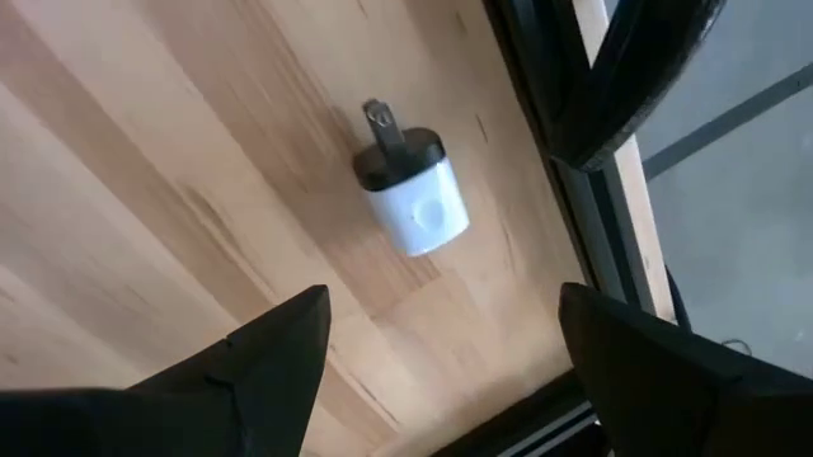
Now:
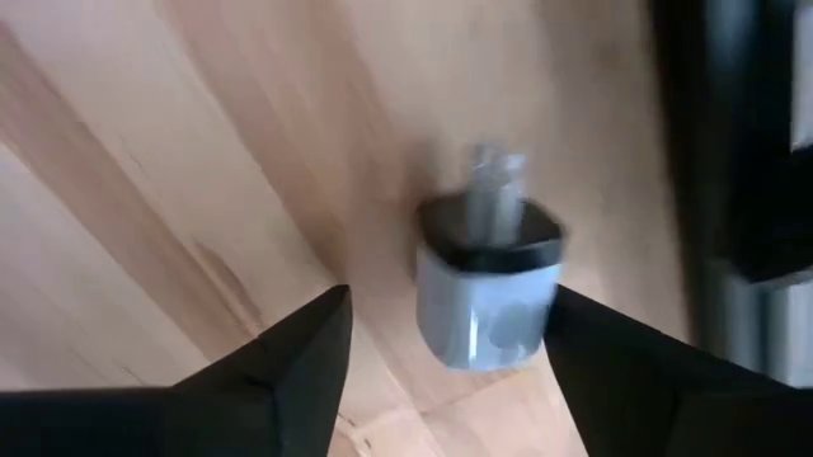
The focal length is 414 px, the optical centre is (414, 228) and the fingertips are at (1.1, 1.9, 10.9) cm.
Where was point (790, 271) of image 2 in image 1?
[597, 149]
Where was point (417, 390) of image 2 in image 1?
[364, 296]
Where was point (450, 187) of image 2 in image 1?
[366, 140]
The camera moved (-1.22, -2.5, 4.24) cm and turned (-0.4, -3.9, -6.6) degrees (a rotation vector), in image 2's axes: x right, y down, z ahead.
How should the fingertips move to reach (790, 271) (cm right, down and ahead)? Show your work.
Match in image 1: (597, 149)
Lens distortion: small
Corrected for the turn = (597, 149) rotated by (0.4, 3.9, 6.6) degrees = (640, 167)
Parallax in x = 640 - 790 = -150 px
Pixels from centre = 640 - 414 = 226 px
Depth = (focal length * move right - pixels from centre * move ahead) / parallax = (414 * (-1.22) - 226 * 4.24) / (-150) = (-505.08 - 958.24) / (-150) = -1463.32 / (-150) = 9.8 cm
Right of the camera ≈ 9.1 cm
Down from the camera ≈ 1.0 cm
From the fingertips = (right, down, depth) - fingertips = (9.1, 1.0, 9.8) - (1.1, 1.9, 10.9) = (8.0, -0.9, -1.1) cm
Between the fingers? no
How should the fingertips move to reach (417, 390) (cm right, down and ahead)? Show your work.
Match in image 1: (364, 296)
Lens distortion: small
Corrected for the turn = (364, 296) rotated by (0.4, 3.9, 6.6) degrees = (385, 288)
Parallax in y = 288 - 390 = -102 px
Pixels from centre = 288 - 228 = 60 px
Depth = (focal length * move down - pixels from centre * move ahead) / parallax = (414 * (-2.5) - 60 * 4.24) / (-102) = (-1035 - 254.4) / (-102) = -1289.4 / (-102) = 12.6 cm
Right of the camera = (x - centre x) * depth / focal length = (417 - 414) * 12.6 / 414 = 0.1 cm
Down from the camera = (y - centre y) * depth / focal length = (390 - 228) * 12.6 / 414 = 4.9 cm
From the fingertips = (right, down, depth) - fingertips = (0.1, 4.9, 12.6) - (1.1, 1.9, 10.9) = (-1.0, 3.0, 1.7) cm
Between the fingers? no
